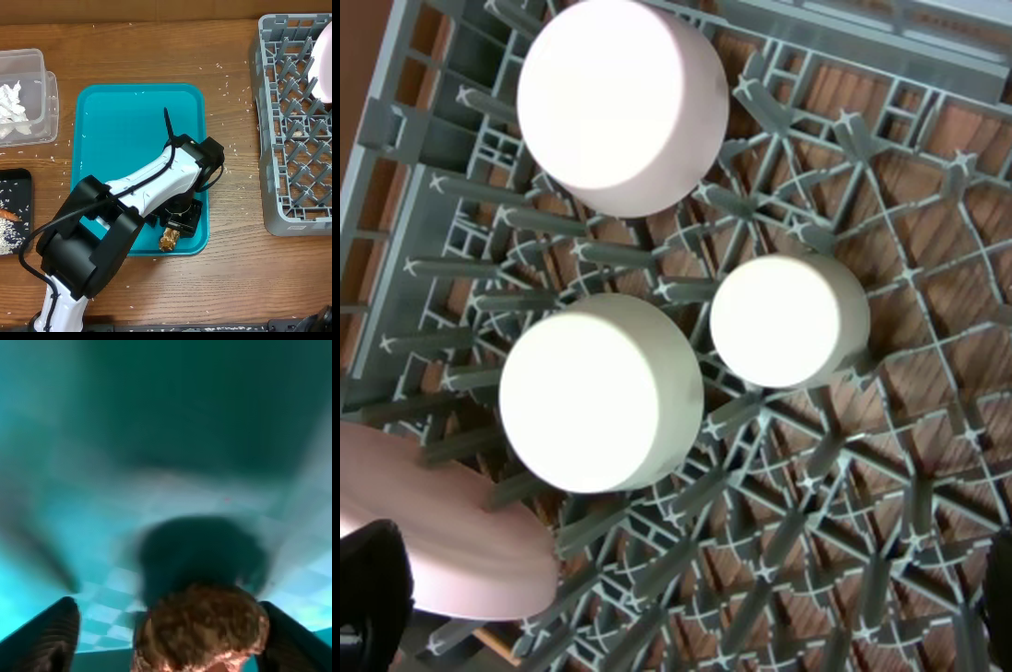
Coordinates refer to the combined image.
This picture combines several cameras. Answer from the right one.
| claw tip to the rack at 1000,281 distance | 29.3 centimetres. |
